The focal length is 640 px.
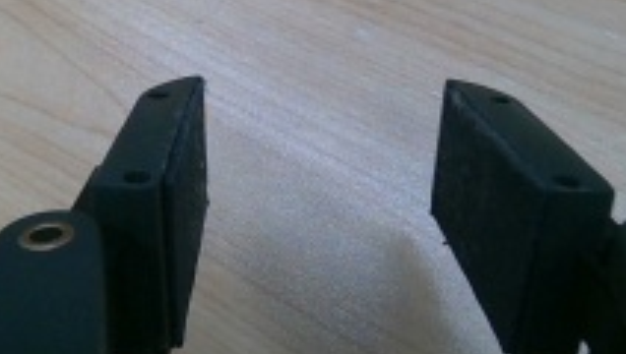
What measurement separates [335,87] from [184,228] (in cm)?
6.5

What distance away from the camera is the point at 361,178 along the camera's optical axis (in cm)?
12.8

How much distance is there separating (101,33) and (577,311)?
114mm

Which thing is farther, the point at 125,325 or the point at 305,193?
the point at 305,193

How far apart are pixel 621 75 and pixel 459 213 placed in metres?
0.069

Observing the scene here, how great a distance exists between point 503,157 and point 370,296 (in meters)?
0.047

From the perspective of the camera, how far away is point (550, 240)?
74 millimetres

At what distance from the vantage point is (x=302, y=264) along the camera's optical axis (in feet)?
0.397

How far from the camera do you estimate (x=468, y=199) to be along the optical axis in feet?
0.300

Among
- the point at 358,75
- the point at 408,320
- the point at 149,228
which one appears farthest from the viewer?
the point at 358,75

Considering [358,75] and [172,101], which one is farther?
[358,75]

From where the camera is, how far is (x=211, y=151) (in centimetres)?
13.1

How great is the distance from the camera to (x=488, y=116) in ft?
0.287

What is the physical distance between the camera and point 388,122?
0.440ft

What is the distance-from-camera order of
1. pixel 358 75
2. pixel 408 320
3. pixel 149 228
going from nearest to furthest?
1. pixel 149 228
2. pixel 408 320
3. pixel 358 75

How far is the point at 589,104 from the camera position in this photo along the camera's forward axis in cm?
13.6

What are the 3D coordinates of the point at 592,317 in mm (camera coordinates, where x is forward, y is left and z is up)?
(75, -31, -15)

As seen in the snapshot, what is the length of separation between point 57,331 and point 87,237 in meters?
0.014

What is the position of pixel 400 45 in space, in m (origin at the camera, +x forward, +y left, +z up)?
(0.143, -0.019, 0.029)

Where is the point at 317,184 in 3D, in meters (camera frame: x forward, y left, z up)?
(0.128, -0.001, -0.001)

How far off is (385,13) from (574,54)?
4.2cm

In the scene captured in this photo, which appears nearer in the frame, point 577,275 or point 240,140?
point 577,275

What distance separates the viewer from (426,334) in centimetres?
11.6
